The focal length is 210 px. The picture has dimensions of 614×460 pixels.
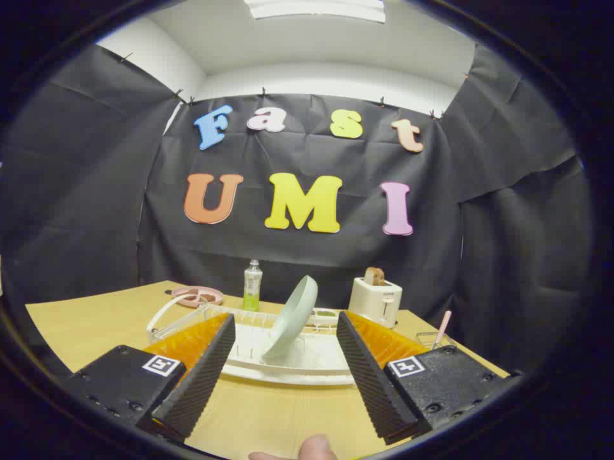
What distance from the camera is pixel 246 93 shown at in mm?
956

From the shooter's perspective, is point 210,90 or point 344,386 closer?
point 344,386

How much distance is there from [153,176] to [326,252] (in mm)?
1000

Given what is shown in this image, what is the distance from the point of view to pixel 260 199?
887 mm

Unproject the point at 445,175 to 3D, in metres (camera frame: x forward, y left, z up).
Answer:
(0.888, -0.755, 0.342)

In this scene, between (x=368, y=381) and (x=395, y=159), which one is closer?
(x=368, y=381)

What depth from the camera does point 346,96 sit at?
95.1 centimetres

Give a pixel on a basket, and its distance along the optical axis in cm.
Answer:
(426, 338), 41.3 cm

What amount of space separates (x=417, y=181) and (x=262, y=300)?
0.97 metres

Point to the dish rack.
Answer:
(297, 367)

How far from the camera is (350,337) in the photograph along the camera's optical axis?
0.10 metres

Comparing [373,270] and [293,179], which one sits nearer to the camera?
[373,270]

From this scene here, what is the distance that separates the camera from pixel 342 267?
2.836 feet

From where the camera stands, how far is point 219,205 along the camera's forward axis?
0.88 metres

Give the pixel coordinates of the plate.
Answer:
[294, 316]

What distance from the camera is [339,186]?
89.6cm

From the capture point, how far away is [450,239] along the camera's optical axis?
86.1cm

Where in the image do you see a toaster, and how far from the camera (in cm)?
[375,300], 54.4 cm

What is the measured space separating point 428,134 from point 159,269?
1.68 meters

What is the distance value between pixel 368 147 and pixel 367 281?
28.49 inches

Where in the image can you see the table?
(87, 326)

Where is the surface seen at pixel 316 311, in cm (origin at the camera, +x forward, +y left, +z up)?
(66.5, -3.9, -32.4)
